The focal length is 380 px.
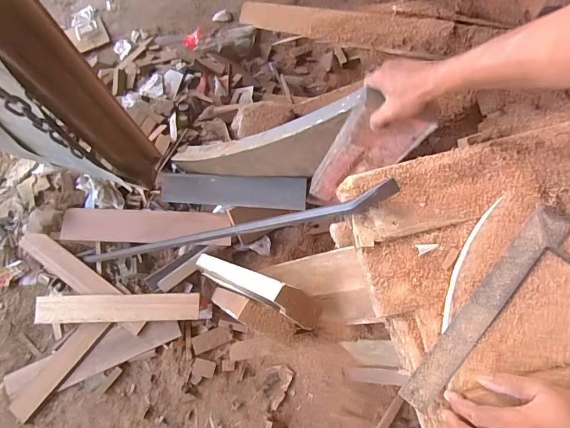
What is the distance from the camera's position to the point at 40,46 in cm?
55.4

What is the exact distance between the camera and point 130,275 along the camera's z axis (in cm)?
106.8

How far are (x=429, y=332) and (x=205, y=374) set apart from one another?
2.366ft

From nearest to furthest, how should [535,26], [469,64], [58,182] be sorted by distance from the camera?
[535,26] → [469,64] → [58,182]

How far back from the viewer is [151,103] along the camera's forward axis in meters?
1.178

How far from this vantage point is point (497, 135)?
25.18 inches

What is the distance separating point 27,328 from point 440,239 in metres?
1.112

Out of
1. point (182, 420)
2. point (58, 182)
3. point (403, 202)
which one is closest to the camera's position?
point (403, 202)

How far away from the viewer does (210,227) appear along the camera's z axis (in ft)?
3.403

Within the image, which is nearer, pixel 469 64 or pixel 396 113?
pixel 469 64

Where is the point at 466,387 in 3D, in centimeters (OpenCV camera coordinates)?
(21.8, 20.7, 45.4)

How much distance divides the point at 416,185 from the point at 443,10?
1.067ft

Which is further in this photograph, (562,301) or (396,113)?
(396,113)

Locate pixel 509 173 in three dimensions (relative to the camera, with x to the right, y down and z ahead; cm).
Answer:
(30.4, -5.5, 51.4)

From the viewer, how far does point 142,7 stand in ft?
4.809

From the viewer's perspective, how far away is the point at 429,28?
0.606 meters

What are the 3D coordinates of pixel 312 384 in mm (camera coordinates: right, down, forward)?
(74, 452, 1010)

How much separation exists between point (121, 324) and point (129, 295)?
0.262 feet

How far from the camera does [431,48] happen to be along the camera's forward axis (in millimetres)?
614

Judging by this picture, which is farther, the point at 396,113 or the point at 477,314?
the point at 396,113

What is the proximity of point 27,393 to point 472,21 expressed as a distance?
134.9cm

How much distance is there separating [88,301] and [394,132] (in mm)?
902

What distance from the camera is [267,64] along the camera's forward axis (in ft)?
4.624
